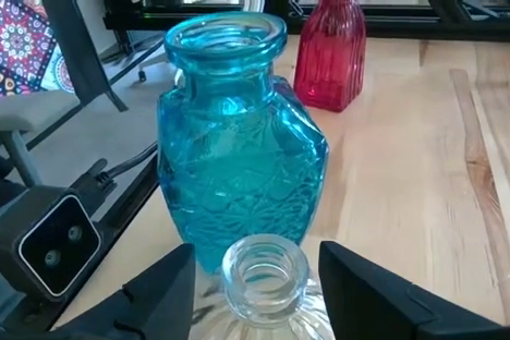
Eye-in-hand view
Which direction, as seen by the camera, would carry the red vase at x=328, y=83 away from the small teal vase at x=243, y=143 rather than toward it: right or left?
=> Right
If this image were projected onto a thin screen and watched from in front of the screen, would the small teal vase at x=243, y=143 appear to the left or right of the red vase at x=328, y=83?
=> Left
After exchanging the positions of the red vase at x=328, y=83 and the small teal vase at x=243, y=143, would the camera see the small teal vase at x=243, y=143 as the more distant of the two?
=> Yes
